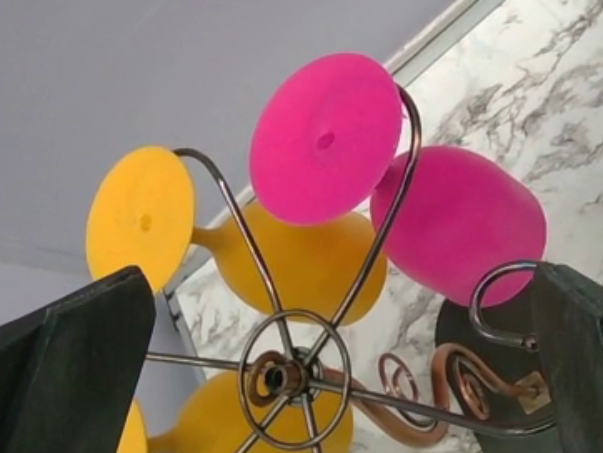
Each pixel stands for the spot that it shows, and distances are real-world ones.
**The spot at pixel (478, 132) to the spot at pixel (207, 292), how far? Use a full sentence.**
The distance of the spot at pixel (478, 132) from the spot at pixel (207, 292) is about 35.7 cm.

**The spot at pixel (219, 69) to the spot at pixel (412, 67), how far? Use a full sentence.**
The distance of the spot at pixel (219, 69) from the spot at pixel (412, 67) is about 19.9 cm.

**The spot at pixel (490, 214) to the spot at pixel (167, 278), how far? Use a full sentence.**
The distance of the spot at pixel (490, 214) from the spot at pixel (167, 278) is about 16.3 cm.

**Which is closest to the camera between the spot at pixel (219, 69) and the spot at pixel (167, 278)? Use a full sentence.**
Of the spot at pixel (219, 69) and the spot at pixel (167, 278), the one in front from the camera's view is the spot at pixel (167, 278).

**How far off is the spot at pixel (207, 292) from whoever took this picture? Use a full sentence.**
In camera coordinates, the spot at pixel (207, 292) has a depth of 76.3 cm.

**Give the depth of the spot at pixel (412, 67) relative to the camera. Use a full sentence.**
From where the picture was taken, the spot at pixel (412, 67) is about 66.5 cm away.

